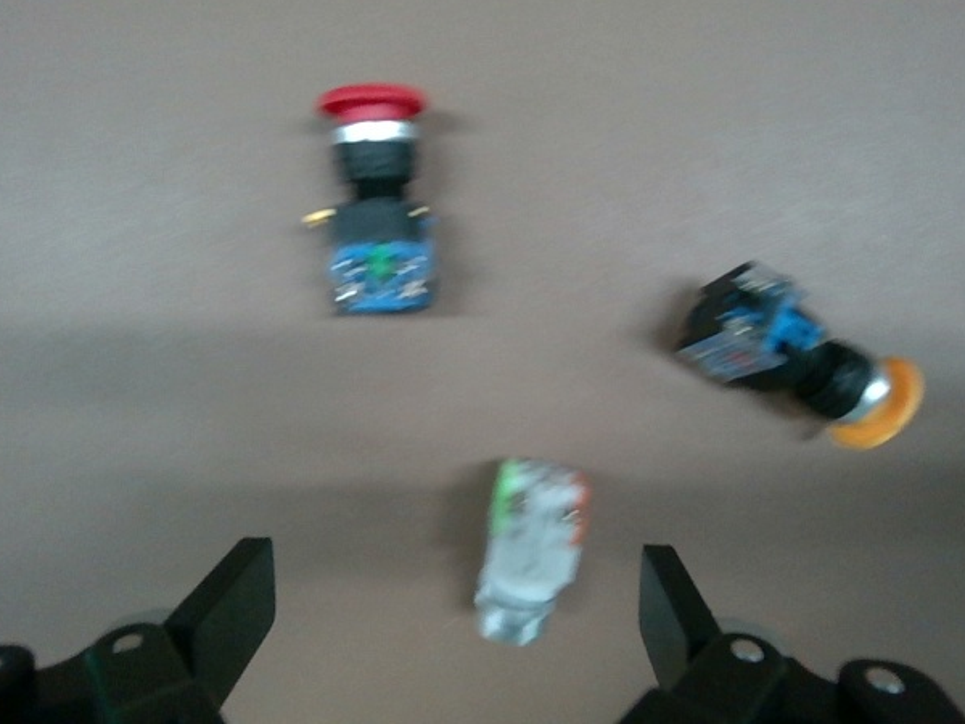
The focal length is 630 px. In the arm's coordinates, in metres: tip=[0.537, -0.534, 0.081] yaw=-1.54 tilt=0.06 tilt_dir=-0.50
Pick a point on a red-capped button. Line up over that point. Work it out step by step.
Red-capped button: at (377, 193)
Where the gripper would land: (465, 491)
Offset right in the image ~ -0.028 m
Offset up in the image ~ 0.114 m
Image right, in the arm's axes = (cos(yaw), sin(yaw)) = (cos(-1.54), sin(-1.54)) = (0.031, -1.000)
Image up, in the arm's axes = (-sin(yaw), cos(yaw)) = (1.000, 0.031)
Move = offset right * image right + offset up * image up = -0.028 * (0.031, -1.000) + 0.114 * (1.000, 0.031) = (0.113, 0.032) m
Goal = tip + move = (0.537, -0.534) + (0.113, 0.032) = (0.650, -0.502) m
Distance to move = sqrt(0.113**2 + 0.032**2) = 0.117 m
Lined up before the move (within 0.02 m)? 0.117 >= 0.02, so no
